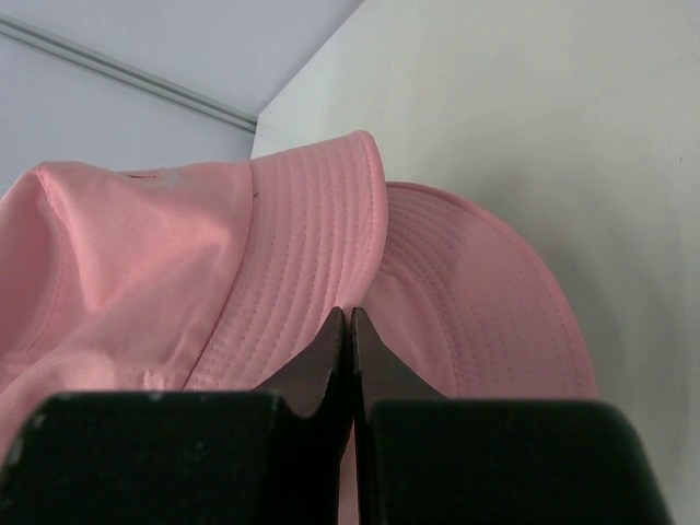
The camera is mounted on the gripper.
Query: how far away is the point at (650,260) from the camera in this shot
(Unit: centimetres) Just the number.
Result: 23.2
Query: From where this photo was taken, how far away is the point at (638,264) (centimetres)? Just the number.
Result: 23.7
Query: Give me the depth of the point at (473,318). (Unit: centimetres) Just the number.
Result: 19.3
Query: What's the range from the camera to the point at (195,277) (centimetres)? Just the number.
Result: 17.0
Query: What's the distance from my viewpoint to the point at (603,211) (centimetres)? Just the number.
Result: 26.0
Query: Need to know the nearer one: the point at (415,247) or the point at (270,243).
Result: point at (270,243)
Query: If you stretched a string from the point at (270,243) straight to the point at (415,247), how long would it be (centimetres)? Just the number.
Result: 7.0
